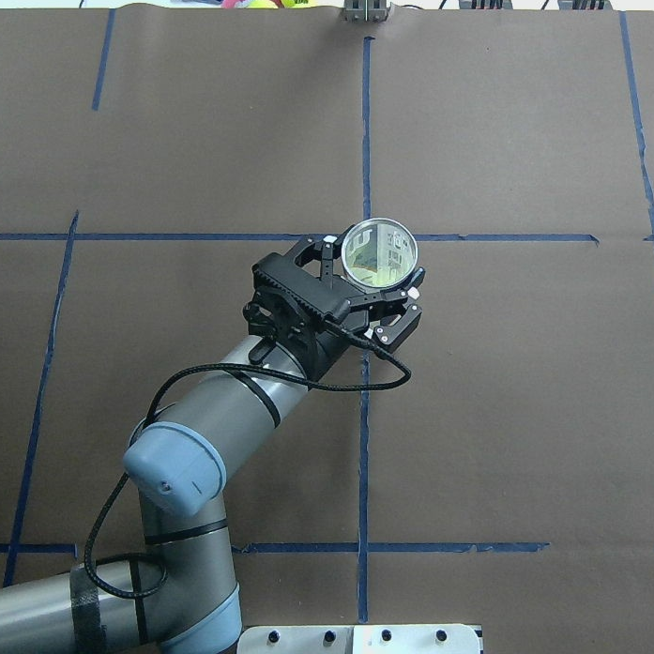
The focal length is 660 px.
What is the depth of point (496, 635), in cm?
72.2
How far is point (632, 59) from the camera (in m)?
1.006
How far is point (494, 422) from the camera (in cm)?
80.8
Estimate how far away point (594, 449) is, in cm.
79.8
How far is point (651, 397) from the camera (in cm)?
82.2
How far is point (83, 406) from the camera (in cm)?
81.3
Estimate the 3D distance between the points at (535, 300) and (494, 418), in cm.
16.9
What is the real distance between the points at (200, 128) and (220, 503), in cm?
57.8
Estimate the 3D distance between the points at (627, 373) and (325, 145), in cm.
51.9
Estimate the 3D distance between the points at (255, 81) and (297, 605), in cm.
72.7
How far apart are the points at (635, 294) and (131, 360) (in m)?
0.658
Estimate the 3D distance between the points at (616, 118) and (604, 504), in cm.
55.7
